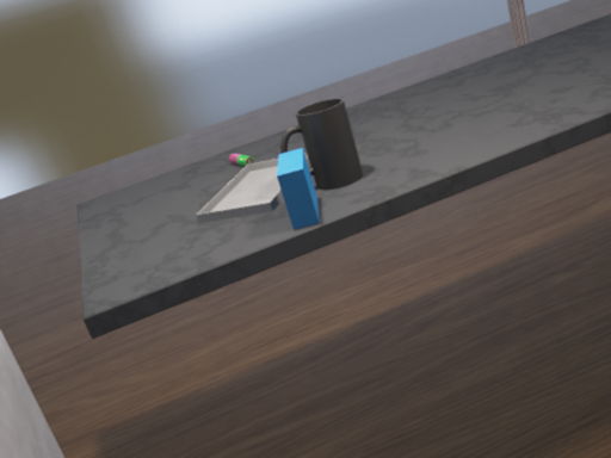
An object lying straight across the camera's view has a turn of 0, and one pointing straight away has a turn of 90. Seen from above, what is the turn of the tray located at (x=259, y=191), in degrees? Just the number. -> 73
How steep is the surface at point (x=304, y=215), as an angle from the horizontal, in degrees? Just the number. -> 90
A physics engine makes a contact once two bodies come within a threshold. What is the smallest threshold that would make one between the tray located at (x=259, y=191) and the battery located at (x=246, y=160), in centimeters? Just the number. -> 2.9
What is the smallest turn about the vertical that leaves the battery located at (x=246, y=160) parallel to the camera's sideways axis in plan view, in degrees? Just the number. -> 58
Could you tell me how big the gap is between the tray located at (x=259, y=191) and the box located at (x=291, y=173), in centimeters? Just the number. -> 2.8
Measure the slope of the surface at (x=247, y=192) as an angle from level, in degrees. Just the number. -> 0
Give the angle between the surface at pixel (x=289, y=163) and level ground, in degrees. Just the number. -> 0
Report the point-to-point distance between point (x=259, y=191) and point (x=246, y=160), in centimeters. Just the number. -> 16.4
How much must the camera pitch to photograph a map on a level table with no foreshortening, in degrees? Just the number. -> 70
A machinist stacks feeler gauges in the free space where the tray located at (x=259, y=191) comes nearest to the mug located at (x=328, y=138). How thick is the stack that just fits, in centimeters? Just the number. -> 3.0
